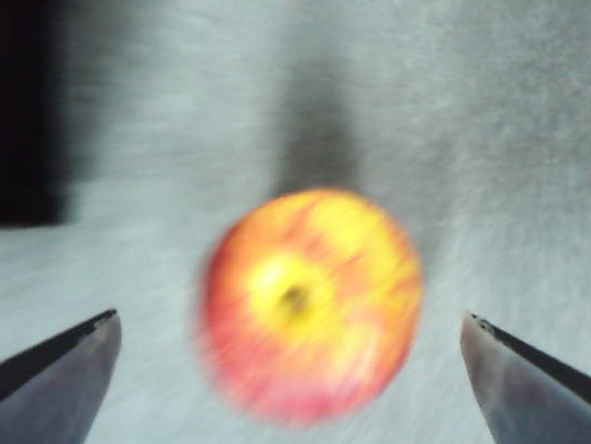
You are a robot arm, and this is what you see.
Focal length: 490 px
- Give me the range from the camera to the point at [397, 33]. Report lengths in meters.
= 0.202
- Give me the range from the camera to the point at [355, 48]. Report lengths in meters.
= 0.205
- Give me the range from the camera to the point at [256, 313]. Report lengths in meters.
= 0.146
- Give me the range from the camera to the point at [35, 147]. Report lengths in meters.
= 0.209
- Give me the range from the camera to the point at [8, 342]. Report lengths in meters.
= 0.229
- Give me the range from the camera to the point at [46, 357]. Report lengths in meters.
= 0.099
